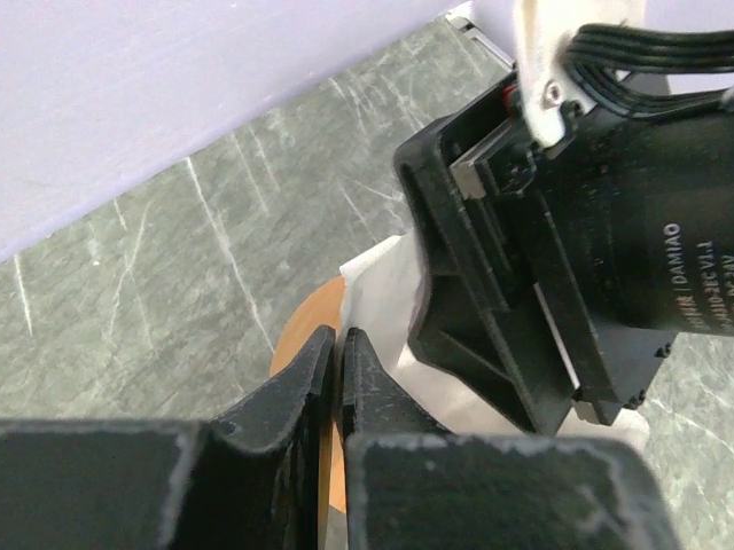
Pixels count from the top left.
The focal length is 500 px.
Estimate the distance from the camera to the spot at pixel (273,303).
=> 0.382 metres
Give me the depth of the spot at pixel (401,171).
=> 0.128 metres
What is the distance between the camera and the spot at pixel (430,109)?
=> 0.488 metres
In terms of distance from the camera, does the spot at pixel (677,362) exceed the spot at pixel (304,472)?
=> yes
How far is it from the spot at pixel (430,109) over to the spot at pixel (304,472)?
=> 0.466 metres
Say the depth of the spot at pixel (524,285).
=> 0.133 metres
